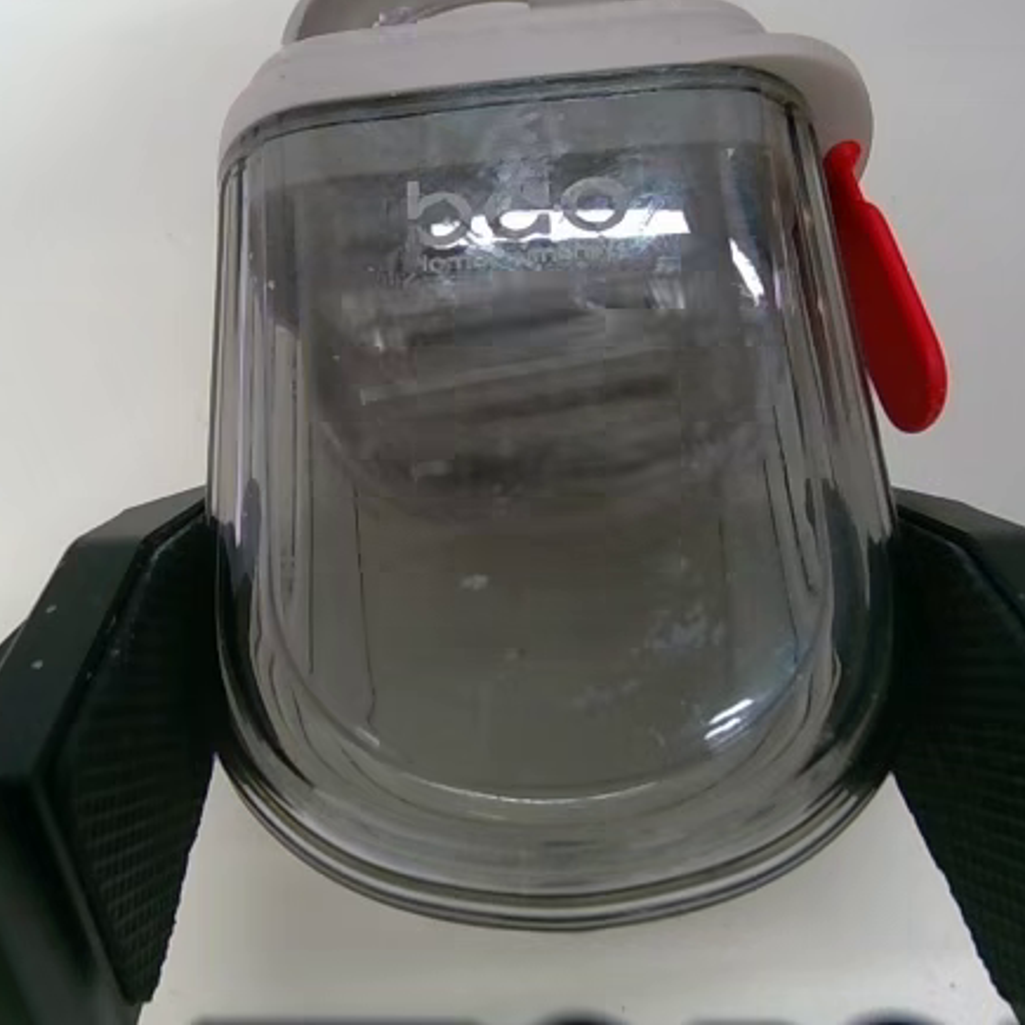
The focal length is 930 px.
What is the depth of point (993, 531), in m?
0.076
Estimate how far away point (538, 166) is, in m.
0.089
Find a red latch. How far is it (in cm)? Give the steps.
Pixel: (903, 352)
Opposite edges: (827, 153), (929, 425)
Size in the image = sqrt((929 - 827)**2 + (425 - 153)**2) = 290 px
Real size ~ 3.0 cm
Distance = focal length * real size / size in the image = 930 * 3.0 / 290 = 9.6 cm
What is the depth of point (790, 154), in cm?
9.0
